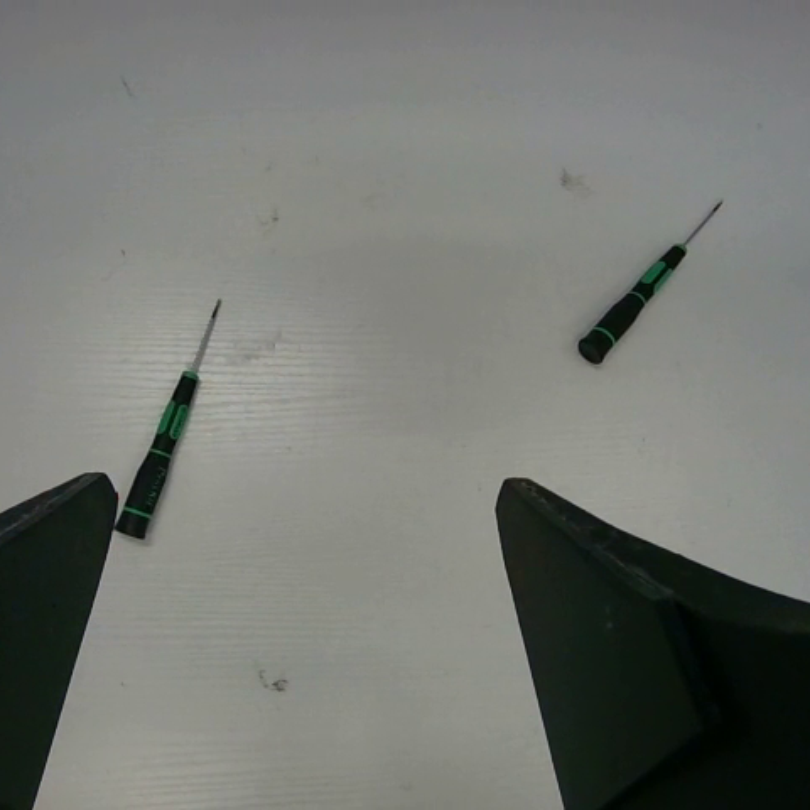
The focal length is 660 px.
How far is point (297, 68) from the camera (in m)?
0.427
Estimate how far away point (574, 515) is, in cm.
11.5
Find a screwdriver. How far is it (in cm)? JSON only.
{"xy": [151, 480], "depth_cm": 36.1}
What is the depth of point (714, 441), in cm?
39.0
